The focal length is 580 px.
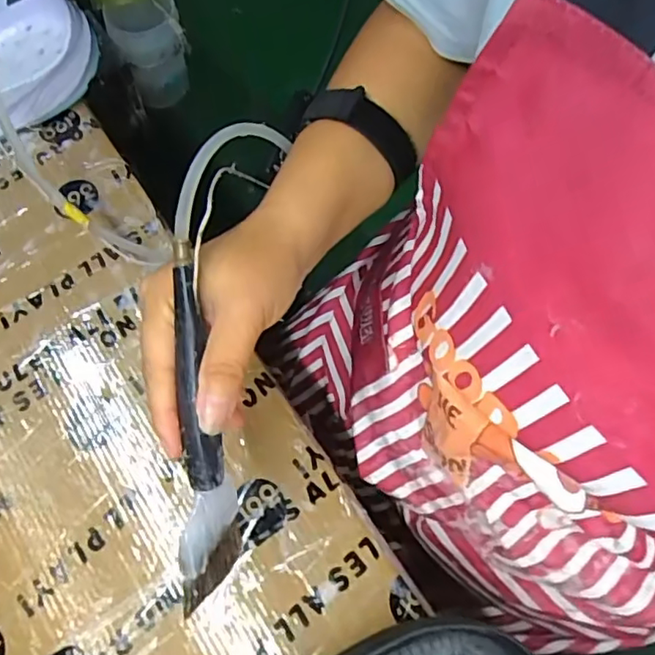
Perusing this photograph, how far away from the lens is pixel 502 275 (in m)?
0.225

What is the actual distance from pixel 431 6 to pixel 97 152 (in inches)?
10.65

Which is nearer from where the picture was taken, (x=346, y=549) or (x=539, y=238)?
(x=539, y=238)

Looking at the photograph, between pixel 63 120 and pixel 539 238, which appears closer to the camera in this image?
pixel 539 238

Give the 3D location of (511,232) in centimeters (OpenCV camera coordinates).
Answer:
(6.6, -3.5, 21.7)

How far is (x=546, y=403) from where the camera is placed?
0.739ft

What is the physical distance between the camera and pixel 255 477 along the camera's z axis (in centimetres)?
36.8

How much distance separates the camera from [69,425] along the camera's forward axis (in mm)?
371

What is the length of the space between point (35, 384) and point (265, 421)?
15.4 cm

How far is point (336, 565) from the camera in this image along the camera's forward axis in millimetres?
358

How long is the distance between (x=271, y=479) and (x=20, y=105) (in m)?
0.327

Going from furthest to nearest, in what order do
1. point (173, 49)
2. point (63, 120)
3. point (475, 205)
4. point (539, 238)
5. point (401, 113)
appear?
1. point (173, 49)
2. point (63, 120)
3. point (401, 113)
4. point (475, 205)
5. point (539, 238)

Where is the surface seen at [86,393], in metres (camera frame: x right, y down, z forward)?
(-0.159, 0.042, 0.377)

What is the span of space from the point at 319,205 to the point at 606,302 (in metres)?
0.140

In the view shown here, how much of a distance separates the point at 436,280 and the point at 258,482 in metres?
0.176

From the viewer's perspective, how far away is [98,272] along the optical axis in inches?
15.86

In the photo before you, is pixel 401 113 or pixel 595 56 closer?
pixel 595 56

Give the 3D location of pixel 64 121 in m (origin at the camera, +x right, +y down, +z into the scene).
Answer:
(-0.210, -0.164, 0.434)

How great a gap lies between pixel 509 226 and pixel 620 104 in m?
0.053

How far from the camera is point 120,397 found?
0.379 meters

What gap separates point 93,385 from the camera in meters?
0.379

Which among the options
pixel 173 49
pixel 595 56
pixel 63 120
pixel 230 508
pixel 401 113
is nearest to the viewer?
pixel 595 56

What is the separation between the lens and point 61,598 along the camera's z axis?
0.342 m
